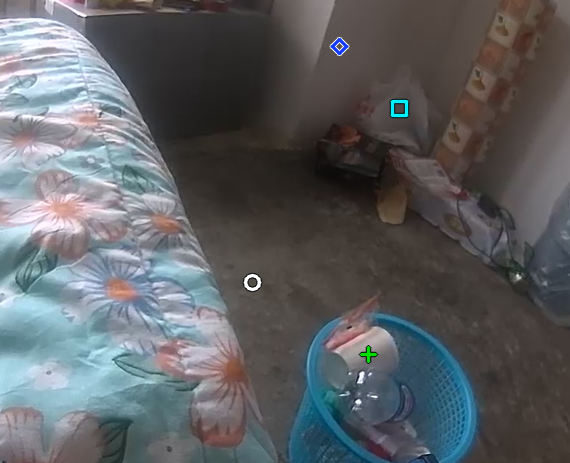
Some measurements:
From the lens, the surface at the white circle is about 103 cm away.
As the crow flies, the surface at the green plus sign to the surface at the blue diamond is 114 cm.
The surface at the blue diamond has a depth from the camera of 147 cm.
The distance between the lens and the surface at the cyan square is 163 cm.
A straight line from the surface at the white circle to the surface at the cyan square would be 95 cm long.
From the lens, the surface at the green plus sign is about 65 cm away.
